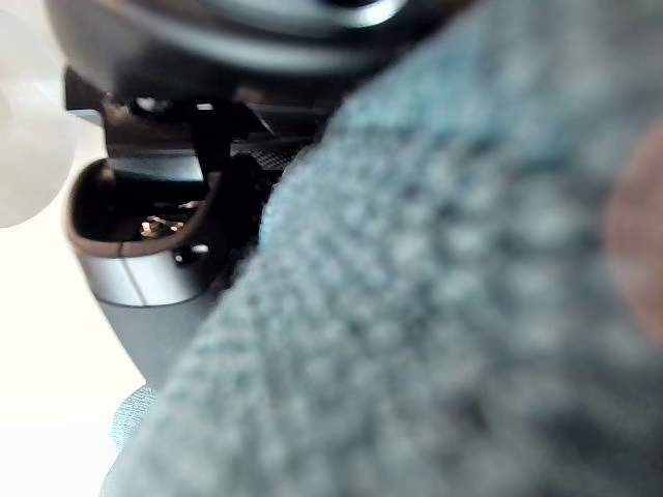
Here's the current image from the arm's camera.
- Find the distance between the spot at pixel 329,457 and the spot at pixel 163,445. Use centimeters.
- 2.5 centimeters or so.
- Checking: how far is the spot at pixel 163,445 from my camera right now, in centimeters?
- It's 4.6 centimeters away.
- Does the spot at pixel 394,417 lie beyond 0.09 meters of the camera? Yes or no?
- no
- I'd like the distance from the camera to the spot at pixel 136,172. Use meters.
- 0.057 meters.
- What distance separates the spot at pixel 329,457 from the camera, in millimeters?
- Approximately 42 millimeters.
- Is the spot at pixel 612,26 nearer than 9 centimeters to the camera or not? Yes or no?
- yes
